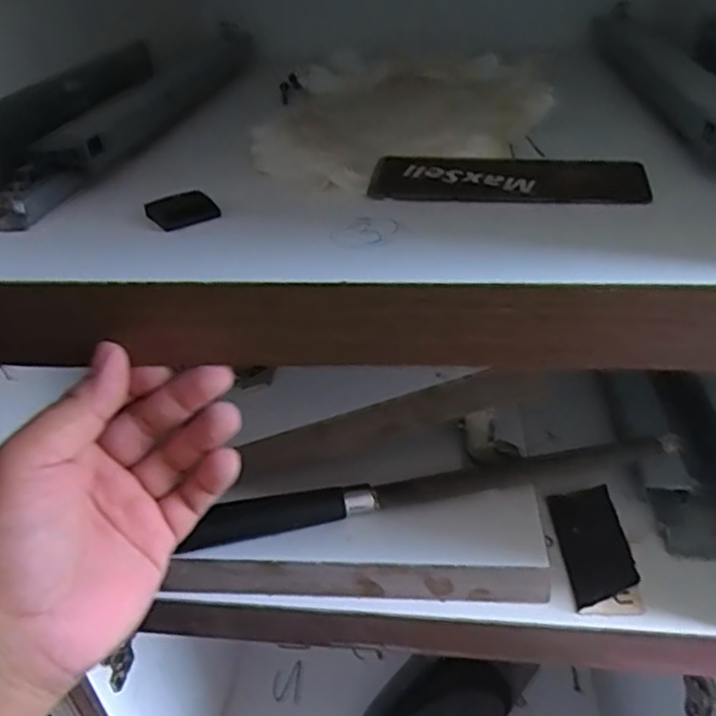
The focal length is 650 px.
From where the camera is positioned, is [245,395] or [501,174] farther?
[245,395]

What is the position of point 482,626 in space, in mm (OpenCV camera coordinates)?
(71, 153, 373)

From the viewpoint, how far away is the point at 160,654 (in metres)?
0.59

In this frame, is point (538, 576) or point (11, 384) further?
point (538, 576)

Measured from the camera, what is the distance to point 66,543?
245 mm

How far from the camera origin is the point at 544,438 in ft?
1.62

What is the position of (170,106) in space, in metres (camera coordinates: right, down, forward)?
(-0.124, -0.165, 0.430)

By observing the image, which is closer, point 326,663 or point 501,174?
point 501,174

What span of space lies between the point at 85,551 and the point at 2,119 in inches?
9.46

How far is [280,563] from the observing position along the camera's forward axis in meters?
0.39

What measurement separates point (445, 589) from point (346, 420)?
11.3cm

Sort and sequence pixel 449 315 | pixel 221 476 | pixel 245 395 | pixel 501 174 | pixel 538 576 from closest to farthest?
pixel 449 315 → pixel 221 476 → pixel 501 174 → pixel 538 576 → pixel 245 395

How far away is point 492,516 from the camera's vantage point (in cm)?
40.3

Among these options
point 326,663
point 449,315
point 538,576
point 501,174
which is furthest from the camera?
point 326,663

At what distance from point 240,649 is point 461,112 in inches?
26.44

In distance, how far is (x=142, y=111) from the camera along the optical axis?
395mm

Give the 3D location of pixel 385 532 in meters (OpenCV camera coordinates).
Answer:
(0.017, 0.106, 0.397)

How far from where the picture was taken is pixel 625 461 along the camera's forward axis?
0.43 m

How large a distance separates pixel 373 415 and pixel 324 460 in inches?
1.73

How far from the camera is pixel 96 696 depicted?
1.586 feet

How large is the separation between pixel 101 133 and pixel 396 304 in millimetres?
221

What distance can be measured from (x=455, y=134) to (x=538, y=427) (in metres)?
0.24

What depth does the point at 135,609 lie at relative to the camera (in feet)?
0.88
